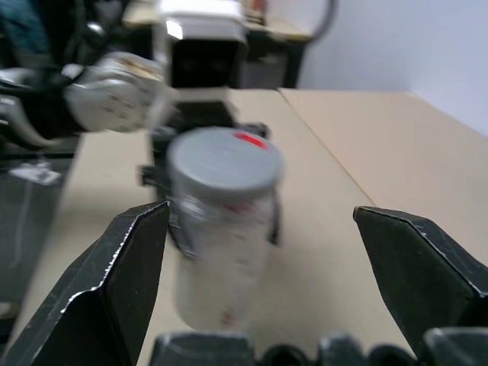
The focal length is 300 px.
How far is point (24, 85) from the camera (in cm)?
24.0
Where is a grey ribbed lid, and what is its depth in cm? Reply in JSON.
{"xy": [219, 164], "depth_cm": 12.7}
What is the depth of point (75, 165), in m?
0.40
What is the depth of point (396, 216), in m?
0.08
